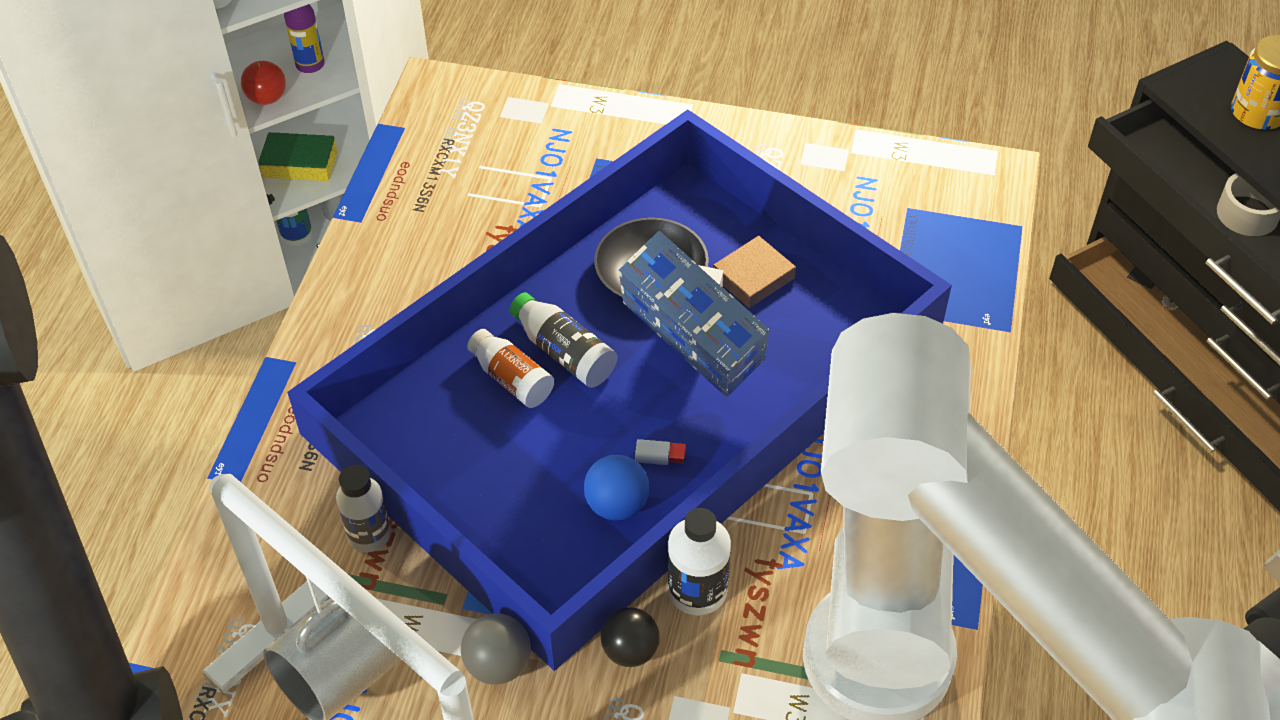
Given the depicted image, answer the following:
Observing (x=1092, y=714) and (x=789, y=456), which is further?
(x=1092, y=714)

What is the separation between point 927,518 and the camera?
3.939ft

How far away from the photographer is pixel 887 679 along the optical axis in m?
1.431

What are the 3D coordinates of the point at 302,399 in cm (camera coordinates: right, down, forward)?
(-34.9, 4.1, 163.4)

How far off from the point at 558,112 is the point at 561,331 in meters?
0.404

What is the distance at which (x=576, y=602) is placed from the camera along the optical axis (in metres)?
1.484

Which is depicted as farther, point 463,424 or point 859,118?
point 859,118

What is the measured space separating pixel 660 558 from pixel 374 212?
2.004ft

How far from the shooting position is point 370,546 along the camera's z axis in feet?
5.247

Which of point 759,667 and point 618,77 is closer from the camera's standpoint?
point 759,667

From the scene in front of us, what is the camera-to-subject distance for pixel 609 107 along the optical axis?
201.2 centimetres

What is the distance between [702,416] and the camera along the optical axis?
1.706m

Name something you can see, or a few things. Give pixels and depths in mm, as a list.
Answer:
- box [755, 271]: 1806 mm

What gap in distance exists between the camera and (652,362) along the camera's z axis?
1752mm

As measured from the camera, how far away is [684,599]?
1.541 meters

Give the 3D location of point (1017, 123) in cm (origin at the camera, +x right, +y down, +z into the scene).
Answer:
(72.4, -45.4, 303.1)

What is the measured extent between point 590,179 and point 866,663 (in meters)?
0.686

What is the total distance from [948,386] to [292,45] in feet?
5.278
